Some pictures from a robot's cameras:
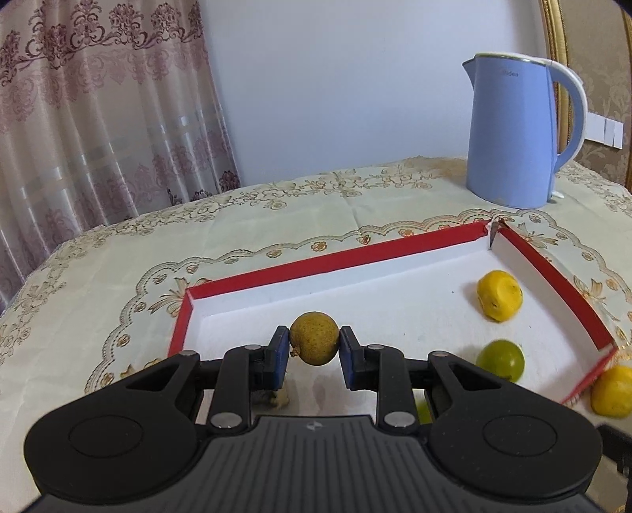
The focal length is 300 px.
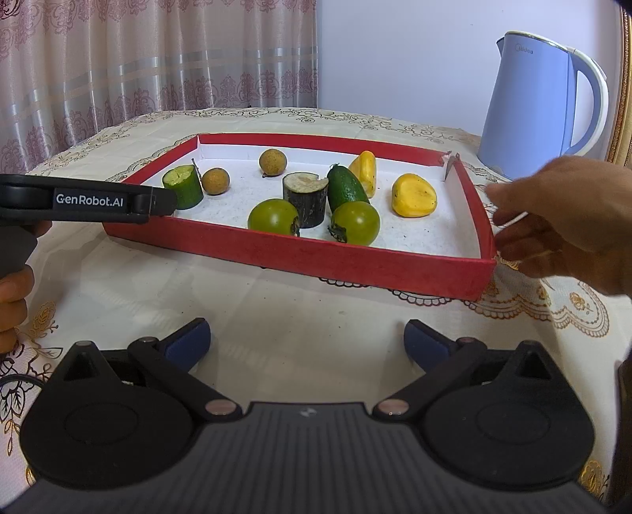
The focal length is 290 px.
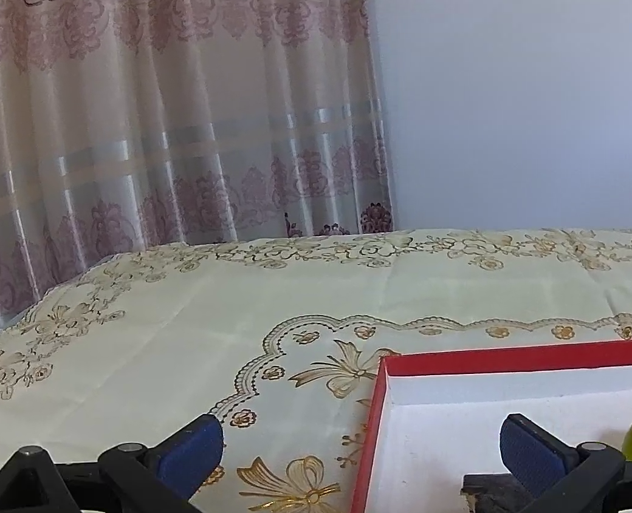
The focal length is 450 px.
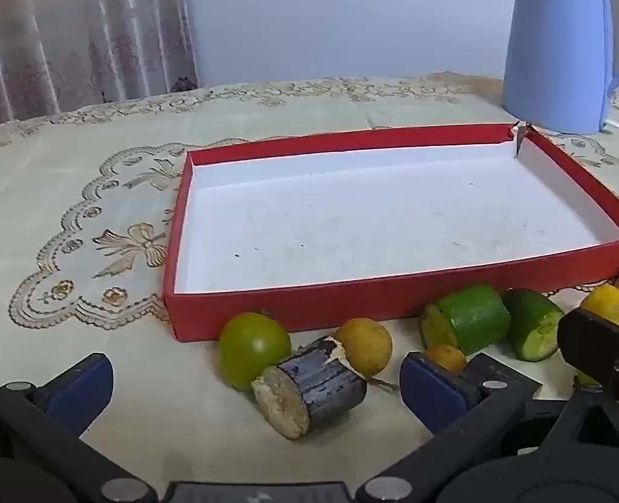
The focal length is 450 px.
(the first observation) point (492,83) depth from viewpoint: 296 mm
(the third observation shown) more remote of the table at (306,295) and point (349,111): point (349,111)
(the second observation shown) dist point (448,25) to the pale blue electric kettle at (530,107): 779 mm
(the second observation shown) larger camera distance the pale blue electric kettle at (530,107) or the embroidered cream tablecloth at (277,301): the pale blue electric kettle
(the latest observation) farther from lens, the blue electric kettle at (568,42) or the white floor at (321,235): the blue electric kettle
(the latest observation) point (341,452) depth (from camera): 176 mm
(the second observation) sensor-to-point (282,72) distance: 1127 mm
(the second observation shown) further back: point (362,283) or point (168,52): point (168,52)
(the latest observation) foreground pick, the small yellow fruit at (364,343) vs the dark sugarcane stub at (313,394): the dark sugarcane stub
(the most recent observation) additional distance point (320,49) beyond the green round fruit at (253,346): 984 mm
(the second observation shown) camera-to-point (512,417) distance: 43 mm
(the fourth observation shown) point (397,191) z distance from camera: 352 mm
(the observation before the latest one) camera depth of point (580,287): 367 mm
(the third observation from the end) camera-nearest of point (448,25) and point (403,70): point (448,25)
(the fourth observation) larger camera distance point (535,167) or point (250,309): point (535,167)
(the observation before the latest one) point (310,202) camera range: 1200 mm
